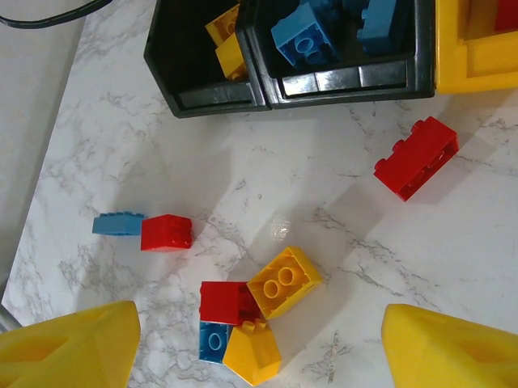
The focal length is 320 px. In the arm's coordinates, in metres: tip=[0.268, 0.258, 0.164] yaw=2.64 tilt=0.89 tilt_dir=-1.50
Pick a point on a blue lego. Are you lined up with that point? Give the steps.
Blue lego: pixel (117, 224)
Spot straight below the gripper: (387, 303)
Offset right in the image: about -0.266 m
Offset up in the image: about 0.078 m
Image right, in the arm's axes = (cos(yaw), sin(yaw)) = (cos(2.64), sin(2.64)) = (-0.877, 0.481)
Image up, in the arm's axes = (-sin(yaw), cos(yaw)) = (-0.481, -0.877)
Move = offset right * image right + offset up * image up = -0.266 * (-0.877, 0.481) + 0.078 * (-0.481, -0.877) = (0.196, -0.196) m
Goal = tip + move = (0.268, 0.258) + (0.196, -0.196) = (0.464, 0.062) m
Distance to move = sqrt(0.196^2 + (-0.196)^2) = 0.277 m
Lined up (within 0.02 m)? 0.277 >= 0.02, so no
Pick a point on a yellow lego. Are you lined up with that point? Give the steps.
Yellow lego: pixel (283, 280)
Spot straight below the gripper: (387, 303)
Offset right in the image: about -0.067 m
Offset up in the image: about 0.016 m
Image right, in the arm's axes = (cos(yaw), sin(yaw)) = (cos(2.64), sin(2.64)) = (-0.877, 0.481)
Image up, in the arm's axes = (-sin(yaw), cos(yaw)) = (-0.481, -0.877)
Move = offset right * image right + offset up * image up = -0.067 * (-0.877, 0.481) + 0.016 * (-0.481, -0.877) = (0.051, -0.046) m
Goal = tip + move = (0.268, 0.258) + (0.051, -0.046) = (0.319, 0.212) m
Distance to move = sqrt(0.051^2 + (-0.046)^2) = 0.069 m
Lined up (within 0.02 m)? 0.069 >= 0.02, so no
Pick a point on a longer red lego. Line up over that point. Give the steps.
Longer red lego: pixel (417, 158)
Spot straight below the gripper: (387, 303)
Offset right in the image: about 0.035 m
Offset up in the image: about 0.084 m
Image right, in the arm's axes = (cos(yaw), sin(yaw)) = (cos(2.64), sin(2.64)) = (-0.877, 0.481)
Image up, in the arm's axes = (-sin(yaw), cos(yaw)) = (-0.481, -0.877)
Move = offset right * image right + offset up * image up = 0.035 * (-0.877, 0.481) + 0.084 * (-0.481, -0.877) = (-0.071, -0.057) m
Goal = tip + move = (0.268, 0.258) + (-0.071, -0.057) = (0.197, 0.201) m
Distance to move = sqrt((-0.071)^2 + (-0.057)^2) = 0.091 m
Lined up already (within 0.02 m)? 0.091 >= 0.02, so no
